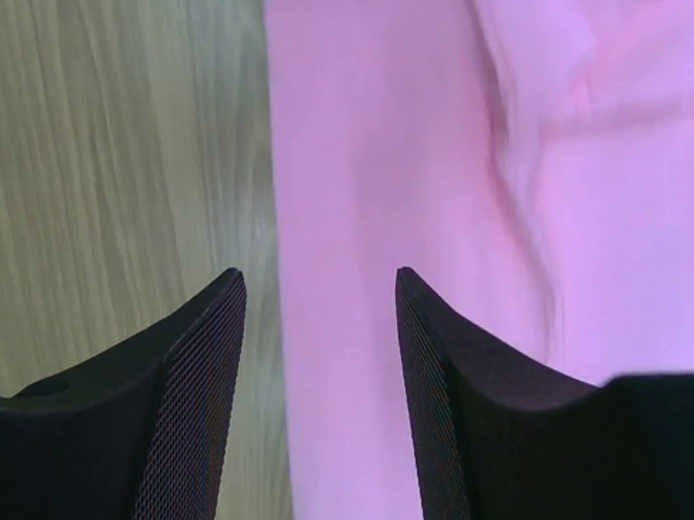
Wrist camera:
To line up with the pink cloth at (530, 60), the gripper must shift right.
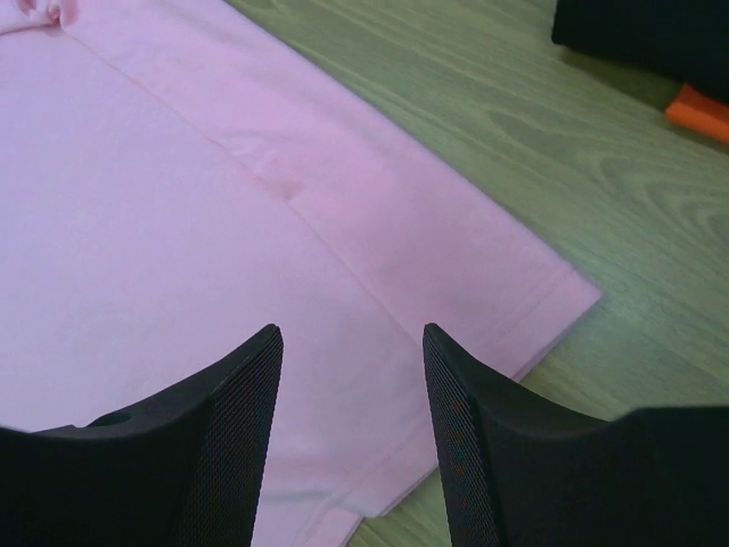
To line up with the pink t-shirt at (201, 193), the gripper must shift left.
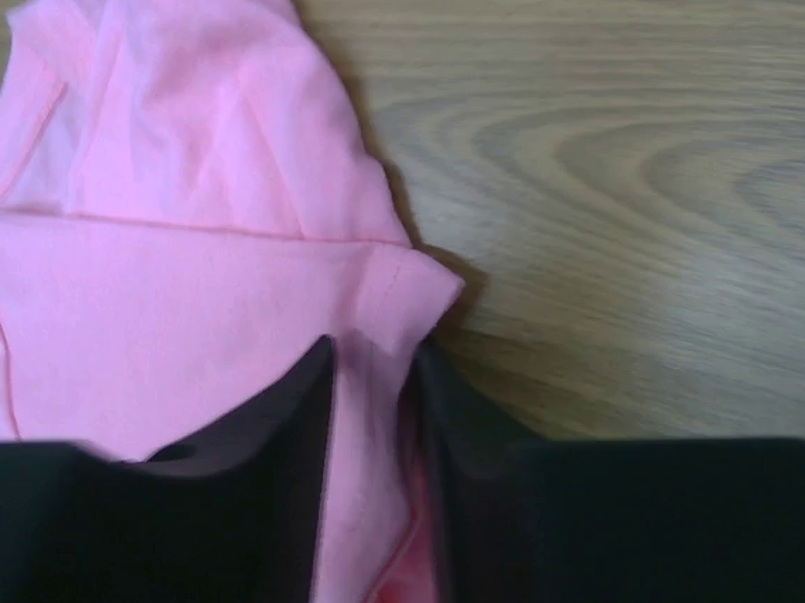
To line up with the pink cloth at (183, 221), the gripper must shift left.
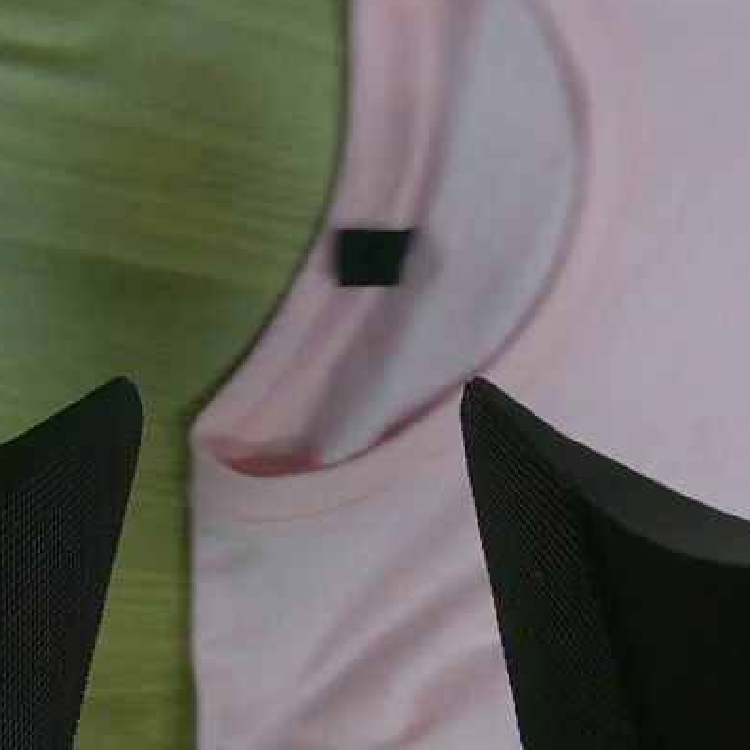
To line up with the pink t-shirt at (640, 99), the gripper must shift right.
